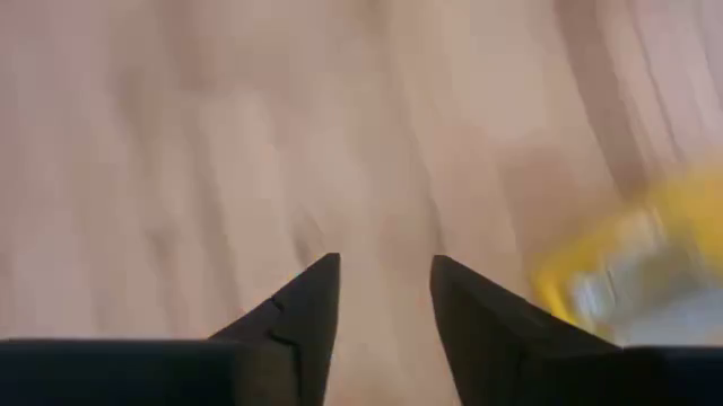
| the surface at x=531, y=332 camera range | 6.2 cm |
| depth reading for the surface at x=450, y=134 | 23.4 cm |
| estimated depth of the surface at x=385, y=360 | 23.2 cm |
| the surface at x=469, y=33 camera distance | 23.6 cm |
| the surface at x=486, y=67 camera range | 23.5 cm |
| measured distance the surface at x=531, y=332 to the surface at x=385, y=360 | 18.7 cm |
